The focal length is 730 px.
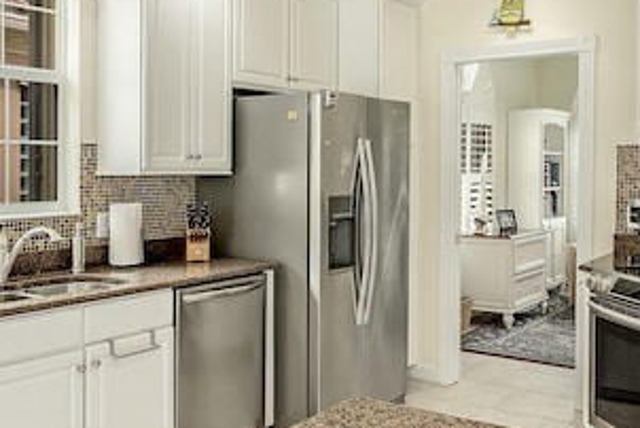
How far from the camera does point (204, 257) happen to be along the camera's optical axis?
3.71 metres

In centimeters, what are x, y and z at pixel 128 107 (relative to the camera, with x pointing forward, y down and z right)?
(336, -50, -90)

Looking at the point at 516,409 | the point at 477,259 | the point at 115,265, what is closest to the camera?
the point at 115,265

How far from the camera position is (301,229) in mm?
3706

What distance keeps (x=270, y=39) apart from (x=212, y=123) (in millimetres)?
693

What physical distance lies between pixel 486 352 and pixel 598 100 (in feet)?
7.42

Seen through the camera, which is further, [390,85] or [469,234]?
[469,234]

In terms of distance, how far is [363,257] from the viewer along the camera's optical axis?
404 centimetres

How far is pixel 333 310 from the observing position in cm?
385

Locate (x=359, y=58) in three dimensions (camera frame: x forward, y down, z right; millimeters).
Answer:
(4578, -981, 241)

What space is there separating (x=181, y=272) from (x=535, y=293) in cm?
462

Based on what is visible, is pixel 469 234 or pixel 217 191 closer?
pixel 217 191

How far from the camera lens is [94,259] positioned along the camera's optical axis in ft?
11.5

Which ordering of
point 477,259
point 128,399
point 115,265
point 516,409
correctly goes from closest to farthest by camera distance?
1. point 128,399
2. point 115,265
3. point 516,409
4. point 477,259

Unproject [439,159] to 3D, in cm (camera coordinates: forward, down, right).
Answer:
(495, -37, 79)

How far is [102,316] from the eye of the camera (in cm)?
283

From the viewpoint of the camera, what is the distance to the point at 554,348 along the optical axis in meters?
5.82

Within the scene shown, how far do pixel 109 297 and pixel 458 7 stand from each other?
3085mm

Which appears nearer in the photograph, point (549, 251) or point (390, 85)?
point (390, 85)

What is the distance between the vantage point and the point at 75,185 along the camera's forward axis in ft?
11.3

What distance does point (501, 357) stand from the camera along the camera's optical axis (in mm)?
5613

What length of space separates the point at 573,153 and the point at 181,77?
6.31 m

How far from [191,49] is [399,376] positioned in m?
2.28
